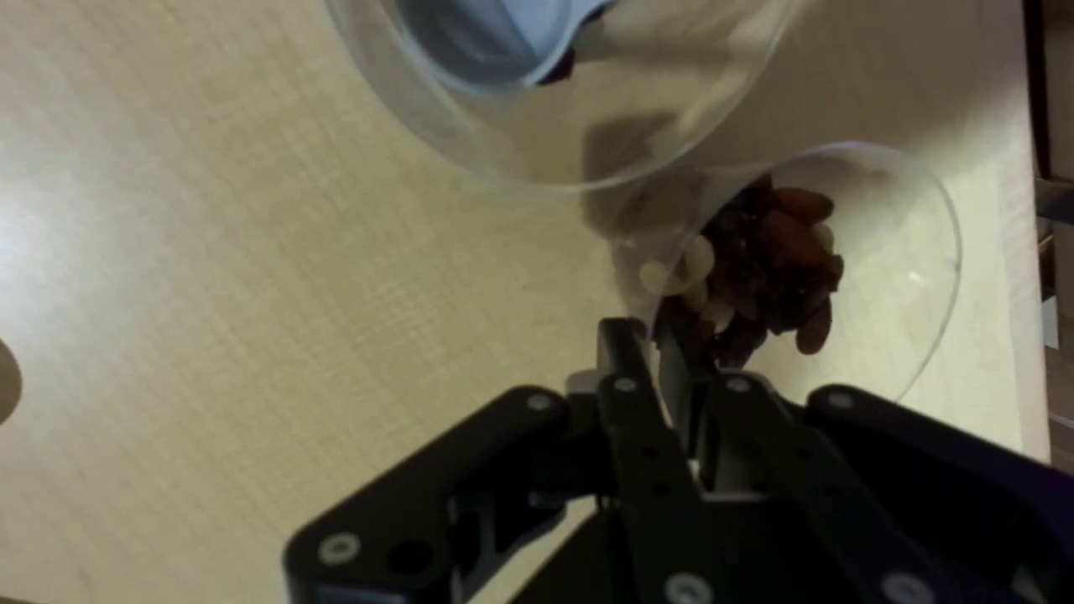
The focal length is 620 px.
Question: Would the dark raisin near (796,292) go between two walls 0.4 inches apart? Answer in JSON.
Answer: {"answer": false}

